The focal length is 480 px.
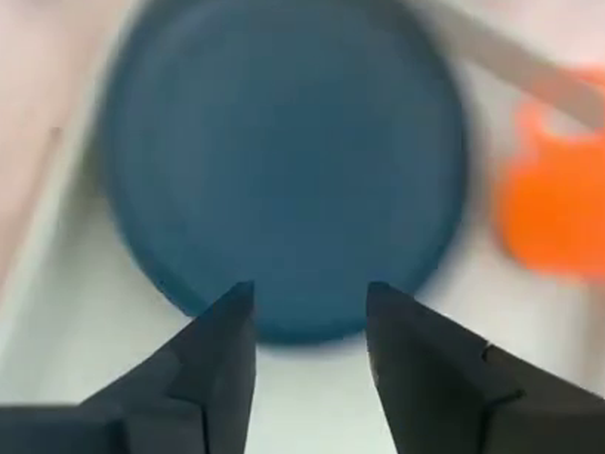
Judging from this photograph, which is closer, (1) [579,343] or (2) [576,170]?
(2) [576,170]

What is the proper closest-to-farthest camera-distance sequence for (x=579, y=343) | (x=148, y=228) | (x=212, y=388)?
(x=212, y=388), (x=148, y=228), (x=579, y=343)

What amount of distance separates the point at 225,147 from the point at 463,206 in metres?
0.131

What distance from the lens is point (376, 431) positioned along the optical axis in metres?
0.267

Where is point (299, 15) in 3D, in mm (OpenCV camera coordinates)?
(-2, -109, 243)

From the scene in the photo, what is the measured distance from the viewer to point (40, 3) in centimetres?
21.2

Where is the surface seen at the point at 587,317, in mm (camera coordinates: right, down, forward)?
(185, 59, 319)

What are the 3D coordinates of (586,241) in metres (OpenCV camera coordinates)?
(0.146, 0.008, 0.255)

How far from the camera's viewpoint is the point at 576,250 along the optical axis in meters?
0.262

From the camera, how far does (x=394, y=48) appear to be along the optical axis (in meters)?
0.262

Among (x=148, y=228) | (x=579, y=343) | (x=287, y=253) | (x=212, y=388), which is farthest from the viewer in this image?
(x=579, y=343)

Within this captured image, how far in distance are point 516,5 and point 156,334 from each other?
0.945ft

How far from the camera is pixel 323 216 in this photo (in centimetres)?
24.4

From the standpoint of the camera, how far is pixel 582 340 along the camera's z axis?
0.318 m

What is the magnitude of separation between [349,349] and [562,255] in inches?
5.06

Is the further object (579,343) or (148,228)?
(579,343)

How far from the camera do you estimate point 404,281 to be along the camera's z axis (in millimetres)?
248

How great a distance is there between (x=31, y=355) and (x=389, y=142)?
8.02 inches

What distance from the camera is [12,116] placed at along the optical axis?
20.7cm

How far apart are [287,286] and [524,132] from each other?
7.24 inches

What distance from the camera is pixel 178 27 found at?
220 millimetres

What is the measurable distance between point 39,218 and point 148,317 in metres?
0.068

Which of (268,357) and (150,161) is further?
(268,357)
